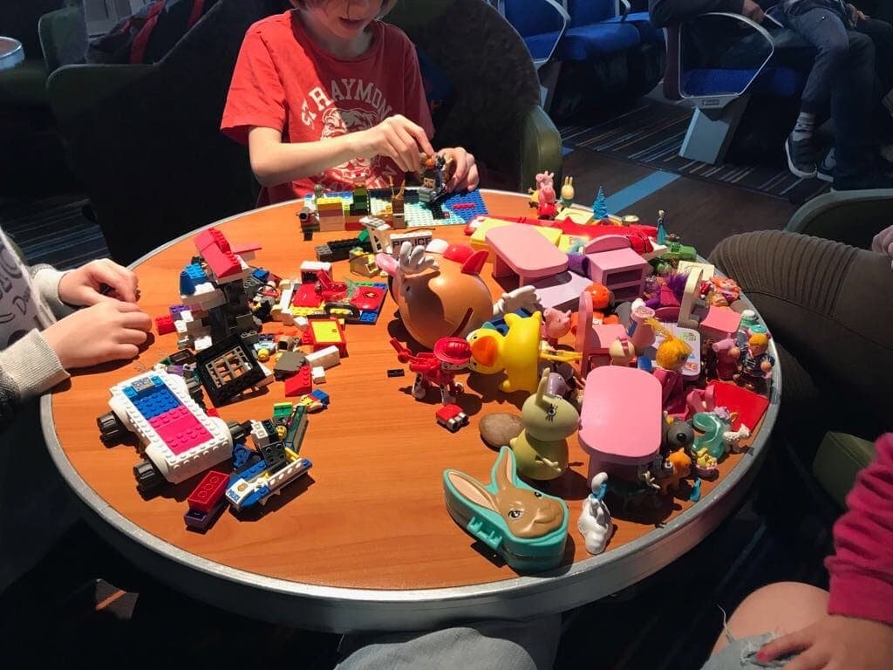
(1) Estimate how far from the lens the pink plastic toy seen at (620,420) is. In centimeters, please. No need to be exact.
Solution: It's about 70 cm away.
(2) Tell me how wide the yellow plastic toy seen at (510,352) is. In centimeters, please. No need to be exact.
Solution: Approximately 7 cm.
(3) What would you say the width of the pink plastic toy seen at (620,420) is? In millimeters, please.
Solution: Roughly 65 mm.
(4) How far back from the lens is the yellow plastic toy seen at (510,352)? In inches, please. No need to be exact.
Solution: Maybe 31 in.
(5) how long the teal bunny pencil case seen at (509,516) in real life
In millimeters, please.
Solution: My estimate is 108 mm.
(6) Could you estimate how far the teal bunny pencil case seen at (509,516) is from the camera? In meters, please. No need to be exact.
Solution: Close to 0.66 m.
